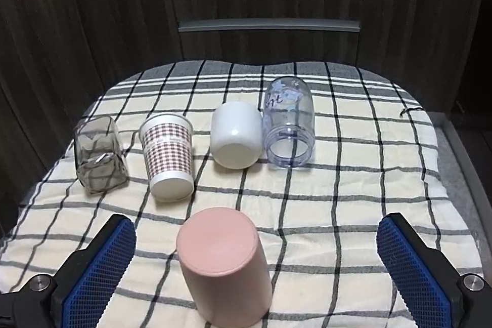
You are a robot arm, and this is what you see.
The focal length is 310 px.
[request] Adding atmospheric haze in post, where far objects fade toward gray, which of the patterned paper cup near <165, 135> or the pink cup near <221, 256> would keep more of its original color?
[reply] the pink cup
[request] If the camera pans left, does the patterned paper cup near <165, 135> leave the frame earlier or later than whatever is at the centre right now?
[reply] later
